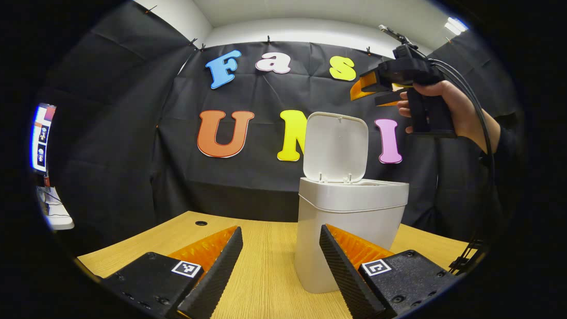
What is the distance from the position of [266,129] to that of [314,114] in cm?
46.0

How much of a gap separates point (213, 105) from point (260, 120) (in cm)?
30.4

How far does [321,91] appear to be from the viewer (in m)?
0.87

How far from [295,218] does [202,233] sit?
1.446ft

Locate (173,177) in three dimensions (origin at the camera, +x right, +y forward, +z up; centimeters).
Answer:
(-58.6, 73.7, -10.6)

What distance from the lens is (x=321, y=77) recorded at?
0.88m

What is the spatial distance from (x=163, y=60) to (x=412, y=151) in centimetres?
165.1

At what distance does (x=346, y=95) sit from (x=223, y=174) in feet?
2.82

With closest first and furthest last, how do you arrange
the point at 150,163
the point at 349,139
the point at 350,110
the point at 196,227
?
the point at 349,139 < the point at 196,227 < the point at 150,163 < the point at 350,110

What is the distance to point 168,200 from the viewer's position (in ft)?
2.34

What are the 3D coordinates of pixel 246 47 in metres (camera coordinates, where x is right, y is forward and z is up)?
(-0.262, 0.885, 0.896)

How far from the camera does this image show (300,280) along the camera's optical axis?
26.5 cm

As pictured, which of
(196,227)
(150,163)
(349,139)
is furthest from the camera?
(150,163)

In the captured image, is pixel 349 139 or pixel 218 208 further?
pixel 218 208

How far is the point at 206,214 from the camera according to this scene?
27.05 inches

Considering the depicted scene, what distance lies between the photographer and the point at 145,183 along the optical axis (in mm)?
635

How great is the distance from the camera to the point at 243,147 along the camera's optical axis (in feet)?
2.59

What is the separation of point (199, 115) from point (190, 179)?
0.40m

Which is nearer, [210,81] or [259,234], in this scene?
[259,234]

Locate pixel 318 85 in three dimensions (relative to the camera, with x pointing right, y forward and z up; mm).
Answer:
(207, 874, 497)

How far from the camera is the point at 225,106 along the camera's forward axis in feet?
2.74

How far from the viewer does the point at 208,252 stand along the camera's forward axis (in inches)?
3.54
